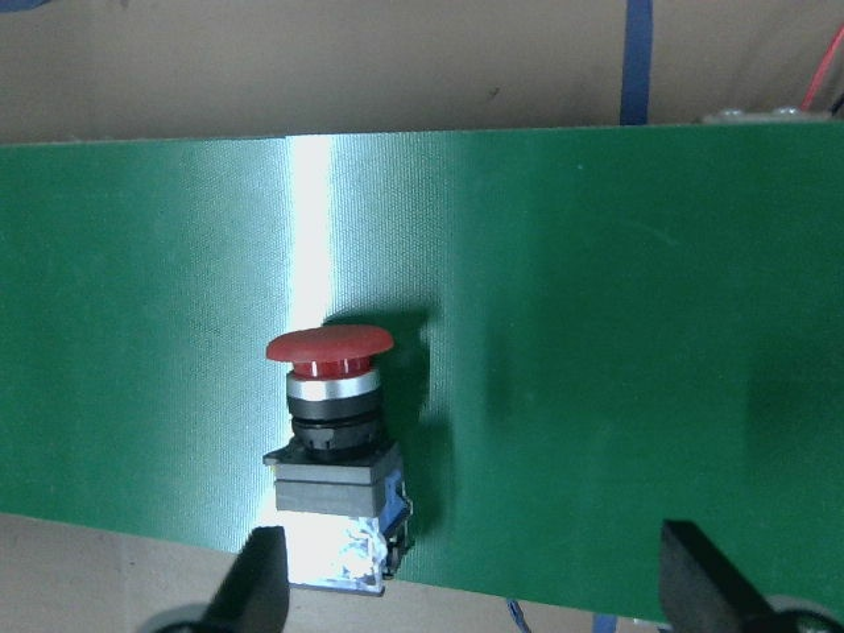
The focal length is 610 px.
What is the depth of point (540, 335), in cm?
19.4
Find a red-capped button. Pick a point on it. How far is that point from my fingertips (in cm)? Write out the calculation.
Where the fingertips would meet: at (469, 537), depth ≈ 16.0 cm
Red-capped button: at (326, 352), depth ≈ 17.7 cm
Ahead = object depth − fingertip depth = 17.7 − 16.0 = 1.7 cm
Right of the fingertips ≈ -4.0 cm
Down from the fingertips ≈ -4.7 cm
Distance = √(ahead² + right² + down²) = √(1.7² + (-4.0)² + (-4.7)²) = 6.4 cm
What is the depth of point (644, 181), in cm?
18.0
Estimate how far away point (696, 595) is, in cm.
12.5
